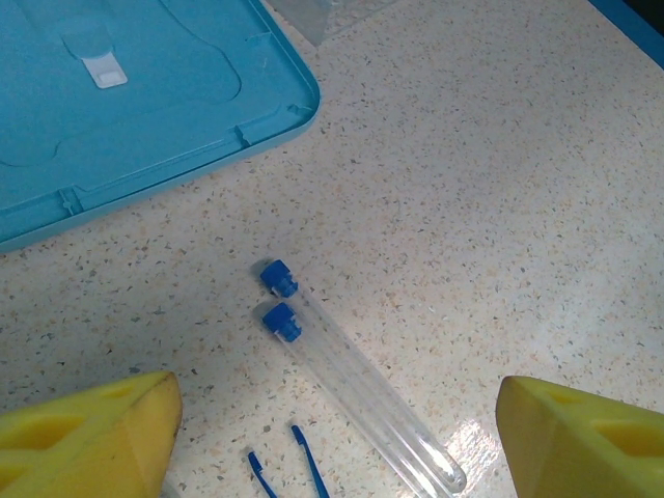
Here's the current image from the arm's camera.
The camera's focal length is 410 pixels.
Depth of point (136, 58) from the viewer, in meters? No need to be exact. 0.27 meters
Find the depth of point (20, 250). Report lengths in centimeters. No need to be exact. 21 centimeters
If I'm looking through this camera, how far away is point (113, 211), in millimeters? 233 millimeters
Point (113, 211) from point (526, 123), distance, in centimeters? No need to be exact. 33 centimeters
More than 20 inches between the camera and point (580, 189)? no
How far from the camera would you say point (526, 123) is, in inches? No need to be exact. 14 inches
